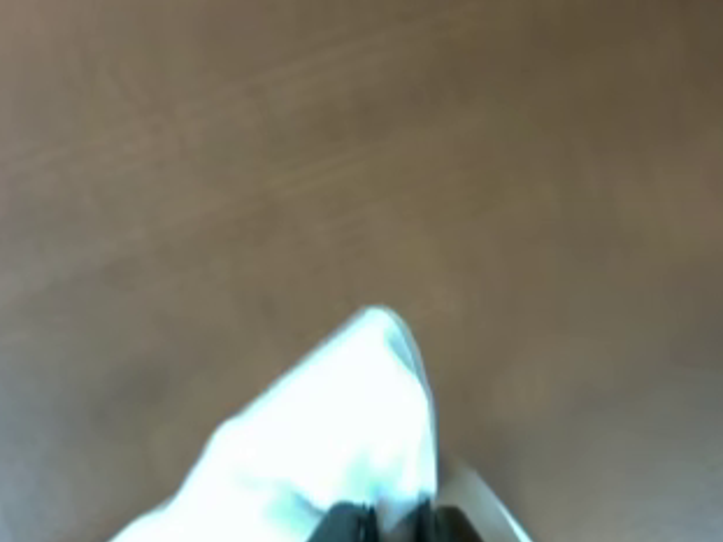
[request] the depth at the spot at (145, 8)? Measure in cm. Just the number.
[reply] 20.4
[request] How far off is the spot at (447, 54) from whoever took this picture? Measure in cm. Just the number.
[reply] 20.7
[request] Depth of the spot at (712, 243) from the viewer? Measure in cm. Just the number.
[reply] 20.4
[request] What's the range from the camera to the spot at (75, 391)? Measure in cm. Just the number.
[reply] 19.2
